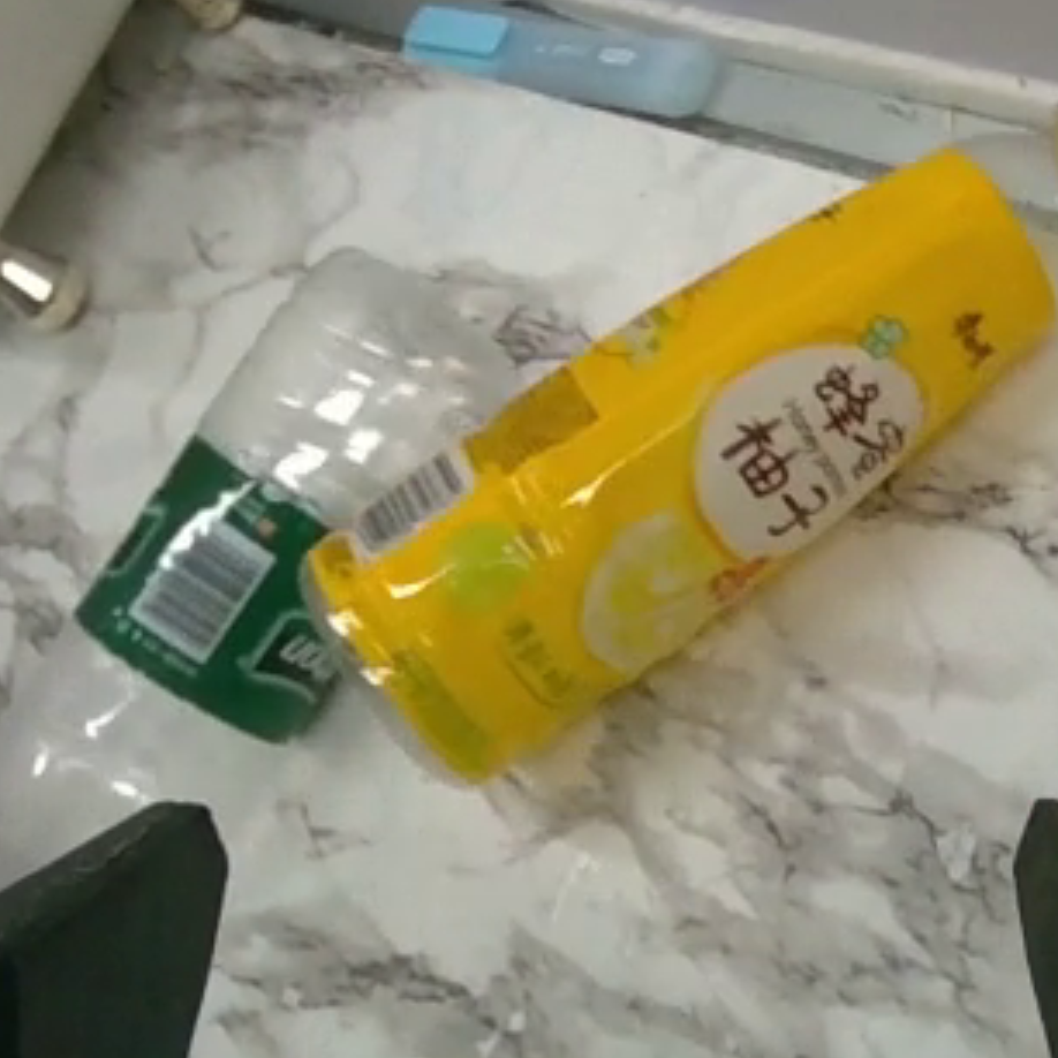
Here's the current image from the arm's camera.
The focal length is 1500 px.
> To stack the blue cap at 458,36 on top of the label at 195,613, which way across the picture must the blue cap at 458,36 be moved, left or right?
left
> Excluding the object nearer the right edge of the view, which one remains, the blue cap at 458,36 or the label at 195,613?
the label
> If you cropped rows off the top of the photo one at a time, which of the bottle at 589,527 or the blue cap at 458,36 would disappear first?
the blue cap
